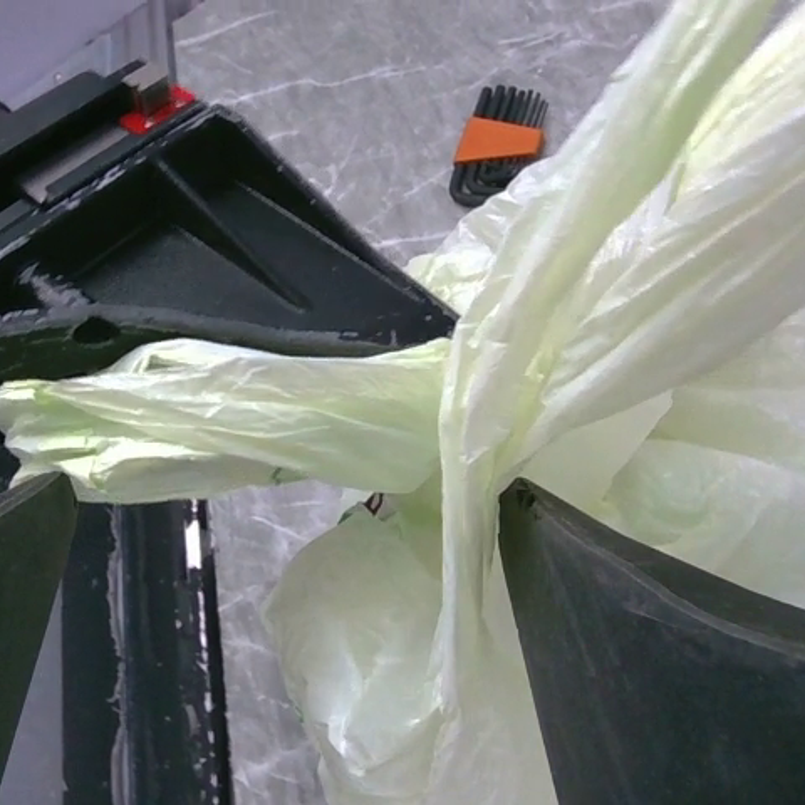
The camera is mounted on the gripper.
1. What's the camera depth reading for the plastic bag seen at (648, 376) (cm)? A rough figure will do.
13
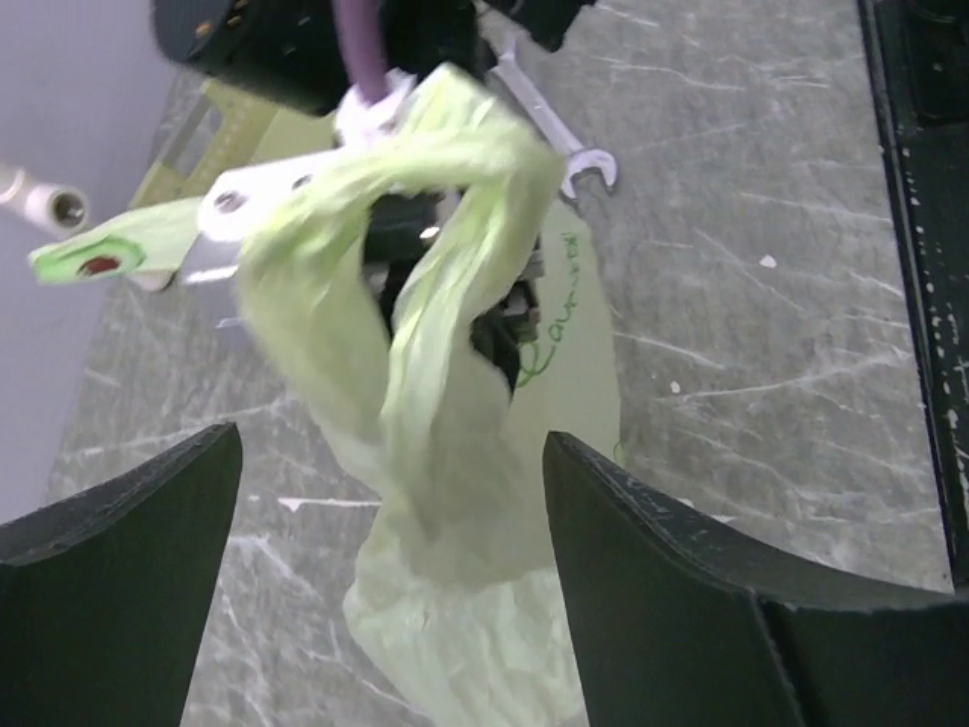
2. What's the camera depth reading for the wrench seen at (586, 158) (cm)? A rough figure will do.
52
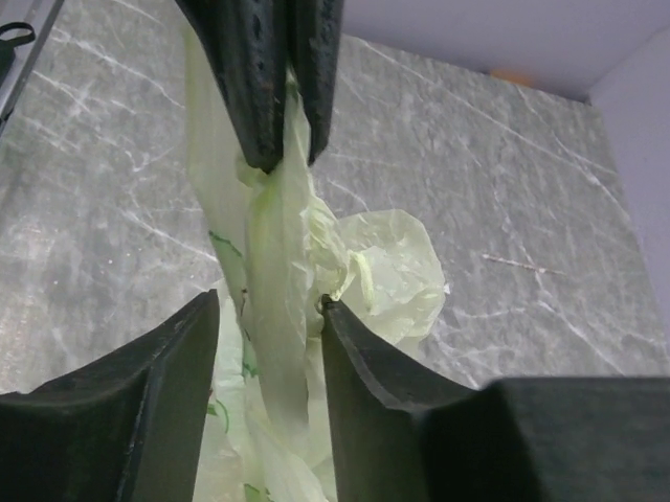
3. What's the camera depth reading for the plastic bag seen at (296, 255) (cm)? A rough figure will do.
10
